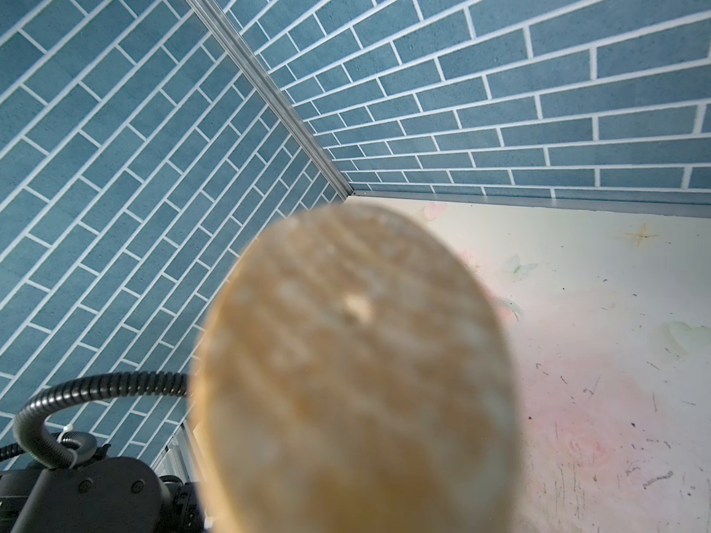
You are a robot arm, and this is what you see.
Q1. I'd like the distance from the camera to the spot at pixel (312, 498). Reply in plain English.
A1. It's 9.5 centimetres away.

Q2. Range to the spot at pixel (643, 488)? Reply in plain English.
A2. Somewhere near 28.3 centimetres.

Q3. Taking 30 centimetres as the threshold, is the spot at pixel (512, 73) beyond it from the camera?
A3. yes

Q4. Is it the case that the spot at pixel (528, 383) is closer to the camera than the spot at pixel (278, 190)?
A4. yes

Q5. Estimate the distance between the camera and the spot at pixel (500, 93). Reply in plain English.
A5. Depth: 43.9 centimetres.

